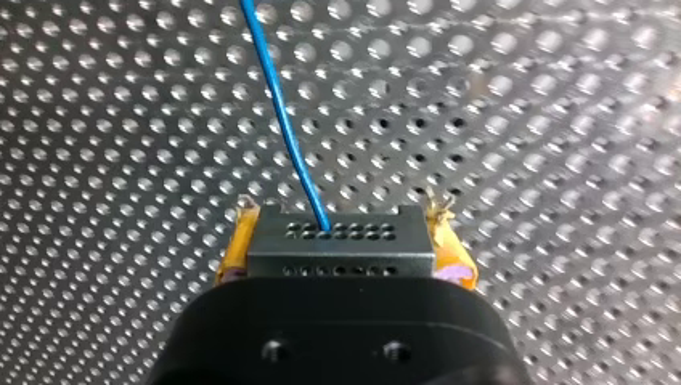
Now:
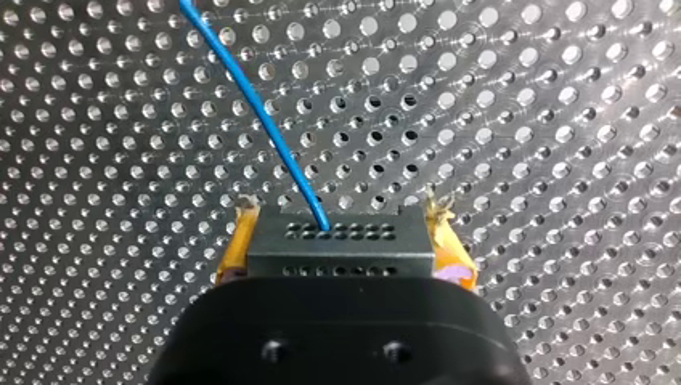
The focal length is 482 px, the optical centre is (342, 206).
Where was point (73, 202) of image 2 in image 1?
[75, 185]
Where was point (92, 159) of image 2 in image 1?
[93, 141]
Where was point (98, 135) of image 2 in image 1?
[100, 117]
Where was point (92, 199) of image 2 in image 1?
[93, 182]
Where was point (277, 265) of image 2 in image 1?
on the gripper
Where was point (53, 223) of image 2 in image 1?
[56, 207]
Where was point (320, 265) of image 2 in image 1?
on the gripper
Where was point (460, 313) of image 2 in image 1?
on the gripper
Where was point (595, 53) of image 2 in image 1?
out of view
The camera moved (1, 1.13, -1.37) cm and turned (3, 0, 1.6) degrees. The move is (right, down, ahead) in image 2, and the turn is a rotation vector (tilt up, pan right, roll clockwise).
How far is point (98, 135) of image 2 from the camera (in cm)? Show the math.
Match in image 1: (100, 117)
Lens distortion: small
Corrected for the turn = (100, 117) rotated by (-3, 0, -1.6) degrees = (100, 150)
Parallax in y = 150 - 135 = 15 px
Pixels from centre = 150 - 206 = -56 px
Depth = (focal length * move down - pixels from centre * move ahead) / parallax = (482 * 1.13 - (-56) * (-1.37)) / 15 = (544.66 - 76.72) / 15 = 467.94 / 15 = 31.2 cm
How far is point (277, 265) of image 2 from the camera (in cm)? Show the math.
Match in image 1: it moves with the camera, so can't triangulate
Estimated depth ≈ 10.7 cm
